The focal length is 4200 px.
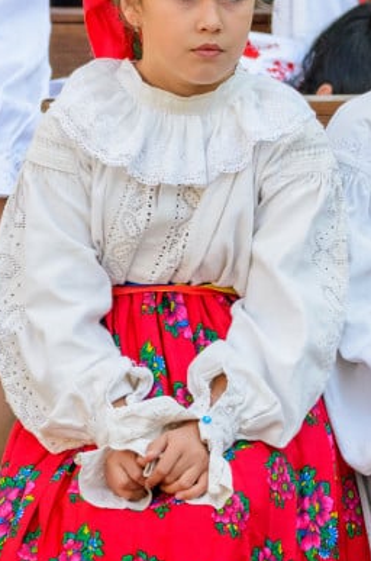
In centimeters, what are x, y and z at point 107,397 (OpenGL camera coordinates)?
(-11, -16, -583)

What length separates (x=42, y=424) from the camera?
234 inches

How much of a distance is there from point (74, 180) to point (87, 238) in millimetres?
88

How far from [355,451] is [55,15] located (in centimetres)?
326

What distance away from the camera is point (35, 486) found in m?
5.94

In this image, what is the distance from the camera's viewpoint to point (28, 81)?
793 cm

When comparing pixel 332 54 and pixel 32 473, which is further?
pixel 332 54

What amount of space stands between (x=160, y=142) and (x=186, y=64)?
13 cm

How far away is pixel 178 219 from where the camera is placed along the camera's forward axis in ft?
20.2

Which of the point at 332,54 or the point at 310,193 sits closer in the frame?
the point at 310,193

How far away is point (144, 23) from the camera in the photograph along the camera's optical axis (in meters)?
6.20

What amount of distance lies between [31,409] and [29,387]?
1.5 inches

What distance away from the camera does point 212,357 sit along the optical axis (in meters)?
5.93

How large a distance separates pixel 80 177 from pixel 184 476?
0.62 metres

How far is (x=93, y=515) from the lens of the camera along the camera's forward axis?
18.9 ft

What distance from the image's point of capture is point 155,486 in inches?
227

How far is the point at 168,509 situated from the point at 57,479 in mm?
235

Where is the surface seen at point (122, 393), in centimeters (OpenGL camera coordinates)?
(-9, -16, -586)

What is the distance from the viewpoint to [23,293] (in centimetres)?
609

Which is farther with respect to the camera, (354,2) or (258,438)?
(354,2)

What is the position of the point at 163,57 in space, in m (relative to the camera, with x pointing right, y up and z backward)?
(-0.03, 0.33, -6.14)
